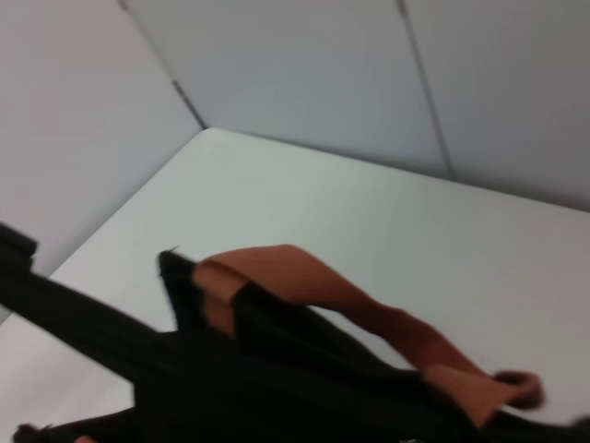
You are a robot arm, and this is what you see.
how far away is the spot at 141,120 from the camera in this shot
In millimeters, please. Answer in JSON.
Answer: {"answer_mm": 748}
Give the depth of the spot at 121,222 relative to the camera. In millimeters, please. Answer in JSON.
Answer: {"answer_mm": 716}
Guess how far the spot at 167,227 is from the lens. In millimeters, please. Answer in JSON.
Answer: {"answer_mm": 666}
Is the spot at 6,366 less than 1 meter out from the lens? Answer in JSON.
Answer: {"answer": true}
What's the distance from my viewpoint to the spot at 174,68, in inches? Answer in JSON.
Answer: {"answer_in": 28.9}
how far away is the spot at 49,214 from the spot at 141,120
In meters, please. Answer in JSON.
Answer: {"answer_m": 0.168}
